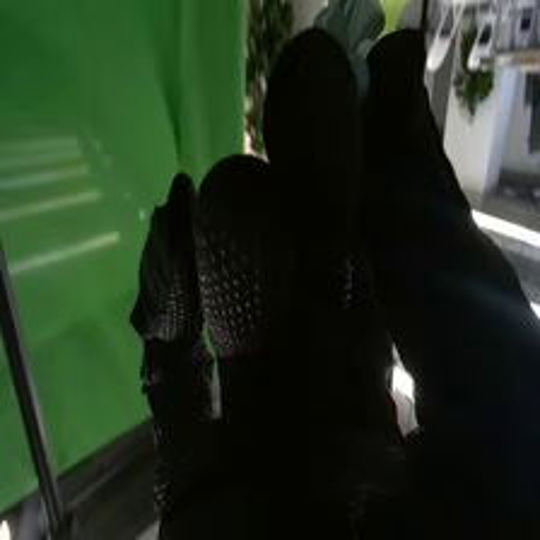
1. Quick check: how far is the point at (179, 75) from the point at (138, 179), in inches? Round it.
Estimated: 13in.
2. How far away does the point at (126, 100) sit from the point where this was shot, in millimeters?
1107mm or so.
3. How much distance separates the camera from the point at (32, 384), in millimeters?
About 366mm.
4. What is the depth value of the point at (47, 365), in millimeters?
The point at (47, 365) sits about 1120mm away.
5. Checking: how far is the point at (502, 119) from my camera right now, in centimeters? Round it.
470cm or so.
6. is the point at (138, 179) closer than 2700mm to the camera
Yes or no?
Yes
